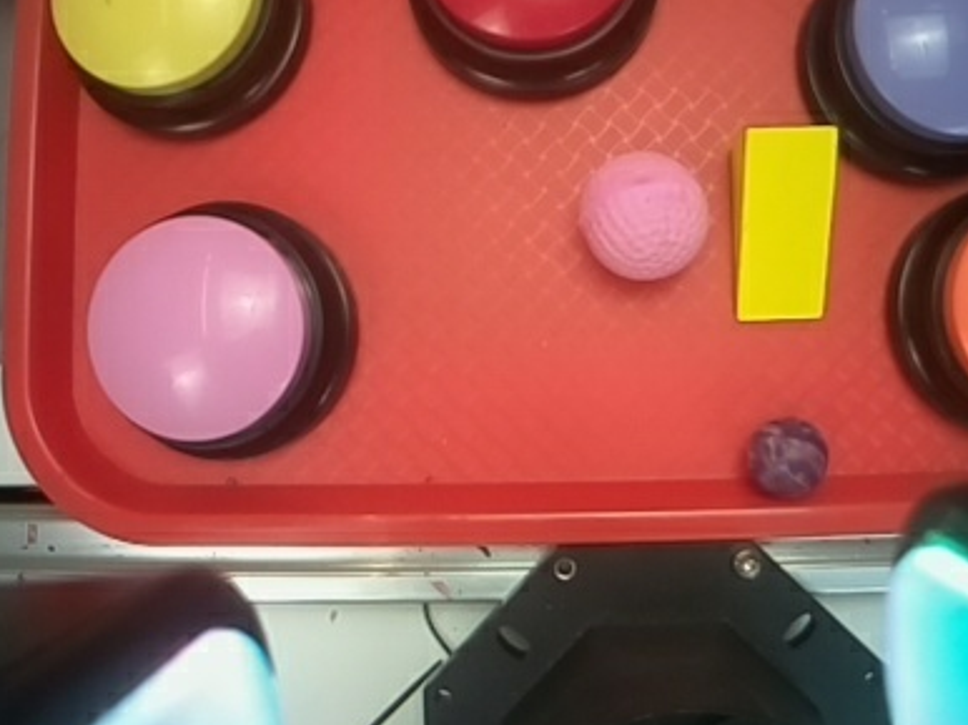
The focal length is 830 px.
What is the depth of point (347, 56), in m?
0.28
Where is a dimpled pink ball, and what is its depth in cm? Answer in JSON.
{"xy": [648, 219], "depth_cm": 25.0}
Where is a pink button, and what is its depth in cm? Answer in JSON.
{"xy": [204, 329], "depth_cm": 24.4}
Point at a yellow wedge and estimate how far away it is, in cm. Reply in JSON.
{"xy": [788, 219], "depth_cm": 26.8}
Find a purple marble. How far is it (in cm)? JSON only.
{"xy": [788, 455], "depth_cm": 26.3}
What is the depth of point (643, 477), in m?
0.28
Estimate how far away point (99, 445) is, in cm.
27.6
